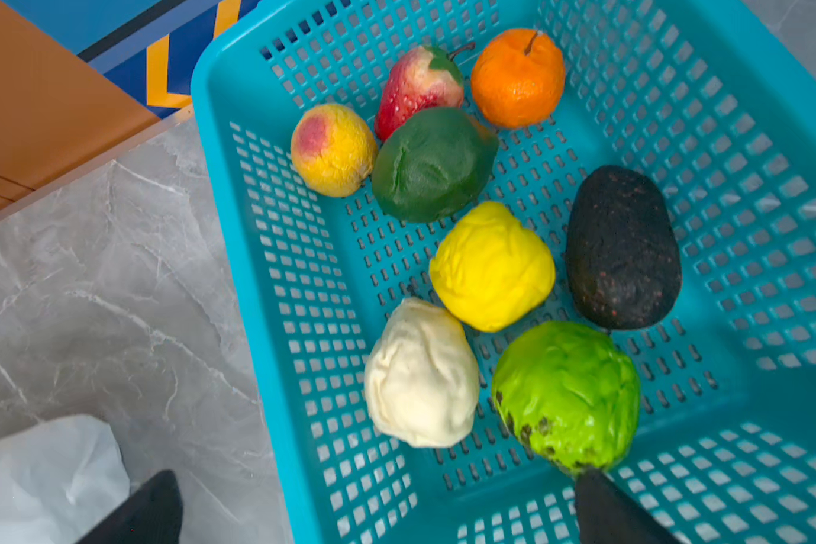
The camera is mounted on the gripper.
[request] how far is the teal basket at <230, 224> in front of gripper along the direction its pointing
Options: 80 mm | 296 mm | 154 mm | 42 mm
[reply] 154 mm
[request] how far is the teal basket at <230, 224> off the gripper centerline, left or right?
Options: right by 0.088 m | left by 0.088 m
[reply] left by 0.088 m
